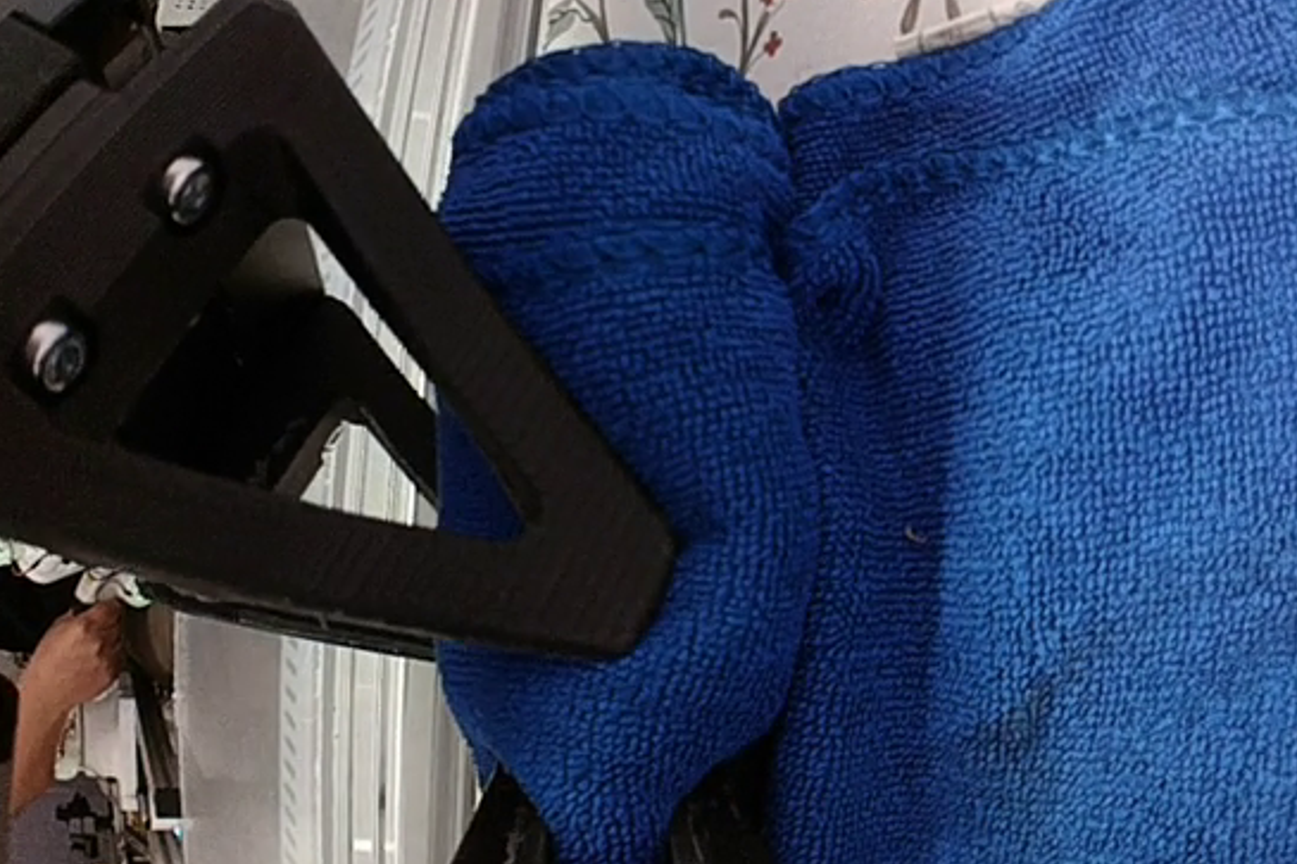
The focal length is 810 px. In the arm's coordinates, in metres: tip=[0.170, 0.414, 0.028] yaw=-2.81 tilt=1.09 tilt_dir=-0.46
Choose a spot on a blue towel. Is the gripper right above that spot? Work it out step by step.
Blue towel: at (969, 360)
Going straight down, the gripper lands at: (701, 763)
Gap right in the picture ≈ 0.043 m
Gap up in the picture ≈ 0.049 m
Picture right, in the arm's axes = (cos(yaw), sin(yaw)) = (cos(-2.81), sin(-2.81)) = (-0.946, -0.326)
Picture up, in the arm's axes = (-sin(yaw), cos(yaw)) = (0.326, -0.946)
Move = gap right × picture right + gap up × picture up = 0.043 × (-0.946, -0.326) + 0.049 × (0.326, -0.946) = (-0.025, -0.060) m
New position = tip + move = (0.170, 0.414) + (-0.025, -0.060) = (0.145, 0.354) m
Distance to move = √((-0.025)² + (-0.060)²) = 0.065 m
Lined up (within 0.02 m)? 0.065 ≥ 0.02, so no
